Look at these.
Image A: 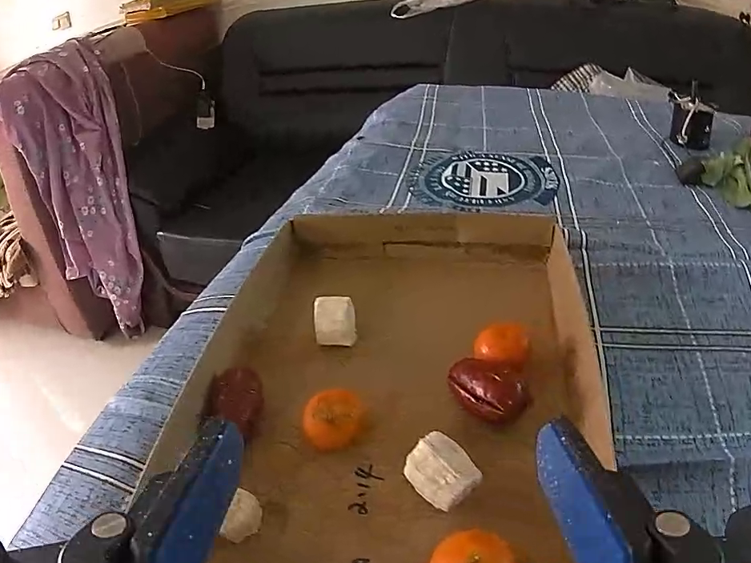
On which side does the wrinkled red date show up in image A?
Right.

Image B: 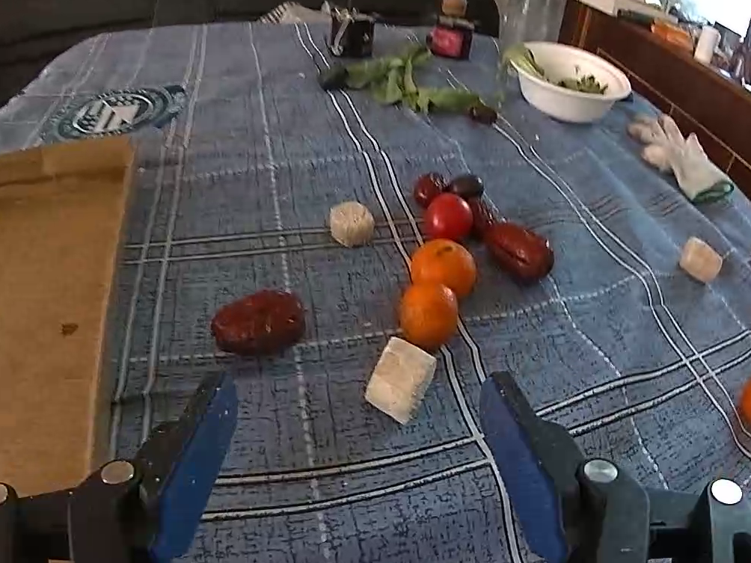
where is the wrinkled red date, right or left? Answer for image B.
Left.

